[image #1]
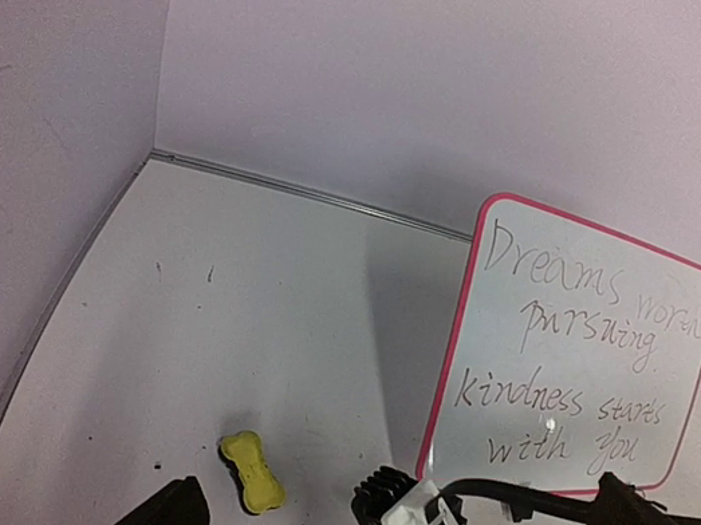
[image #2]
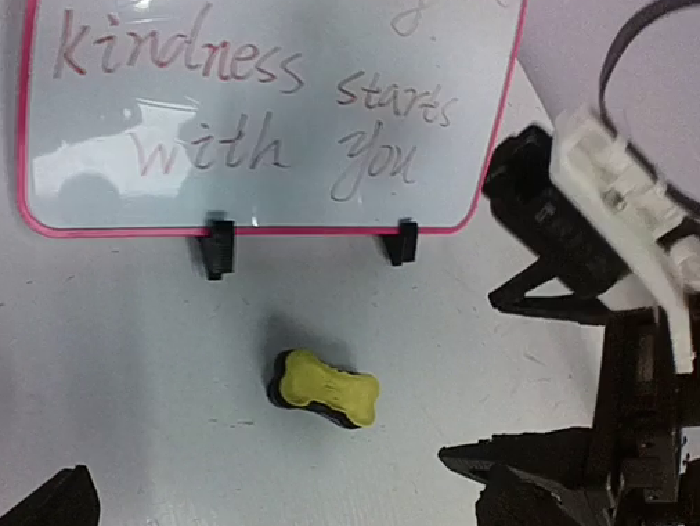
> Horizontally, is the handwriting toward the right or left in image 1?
right
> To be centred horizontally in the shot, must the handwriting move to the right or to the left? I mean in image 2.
right
